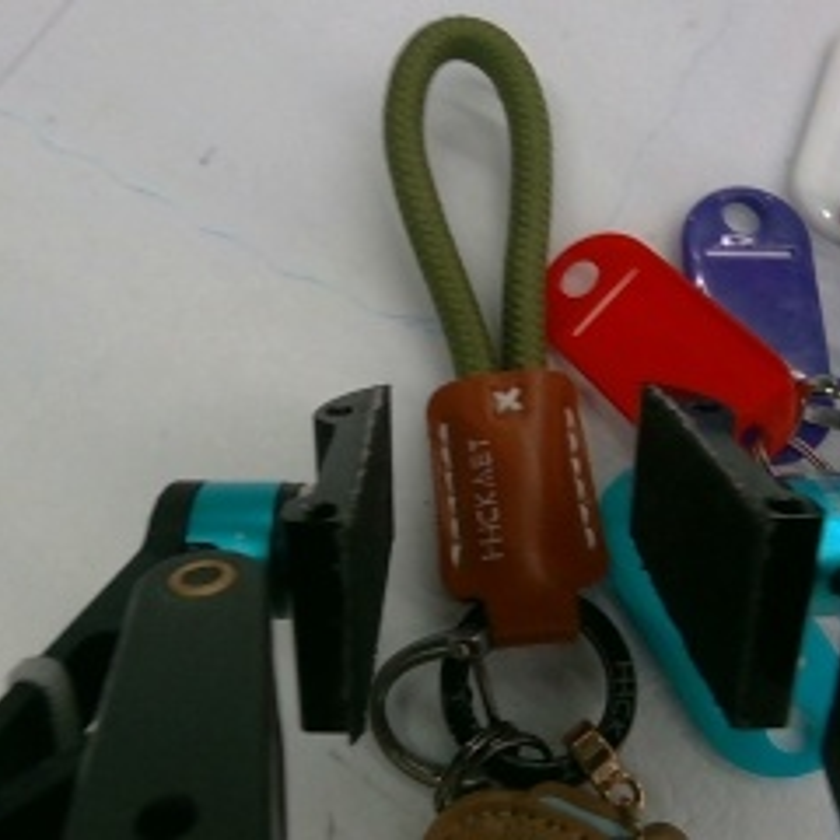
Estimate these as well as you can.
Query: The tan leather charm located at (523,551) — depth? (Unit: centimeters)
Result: Looks like 10.8 centimeters.
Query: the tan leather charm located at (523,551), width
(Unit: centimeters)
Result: About 2.3 centimeters, judging by the image.
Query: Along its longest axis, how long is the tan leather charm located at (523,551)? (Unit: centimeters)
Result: 4.0 centimeters end to end.
